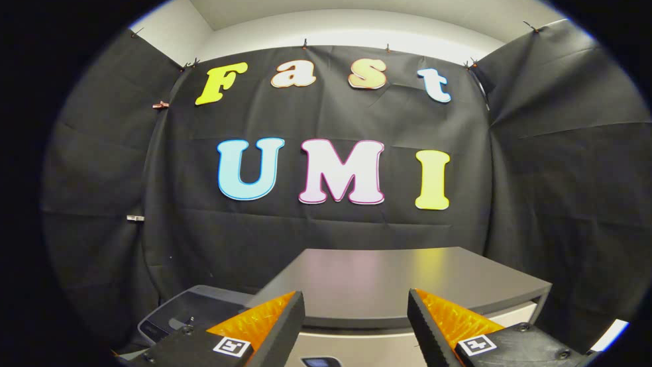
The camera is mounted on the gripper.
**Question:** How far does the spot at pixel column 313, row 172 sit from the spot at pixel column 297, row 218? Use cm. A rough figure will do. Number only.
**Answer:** 19

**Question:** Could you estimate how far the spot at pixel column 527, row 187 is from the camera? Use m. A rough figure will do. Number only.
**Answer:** 0.61

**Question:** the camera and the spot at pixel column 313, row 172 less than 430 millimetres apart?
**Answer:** Nope.

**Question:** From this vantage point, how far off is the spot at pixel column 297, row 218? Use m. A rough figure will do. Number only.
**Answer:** 0.76

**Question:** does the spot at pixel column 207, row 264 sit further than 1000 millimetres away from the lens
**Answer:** Nope.

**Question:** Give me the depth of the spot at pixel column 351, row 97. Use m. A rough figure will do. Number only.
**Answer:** 0.81

